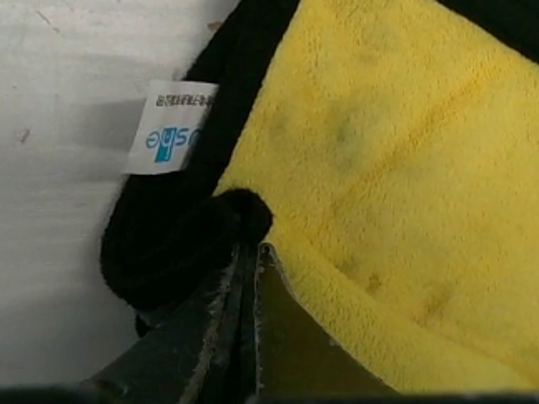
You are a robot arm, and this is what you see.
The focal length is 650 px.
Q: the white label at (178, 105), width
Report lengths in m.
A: 0.013m
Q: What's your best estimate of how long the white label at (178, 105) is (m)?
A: 0.022m
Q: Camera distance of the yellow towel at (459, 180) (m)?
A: 0.176m
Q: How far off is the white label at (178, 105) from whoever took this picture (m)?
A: 0.145m
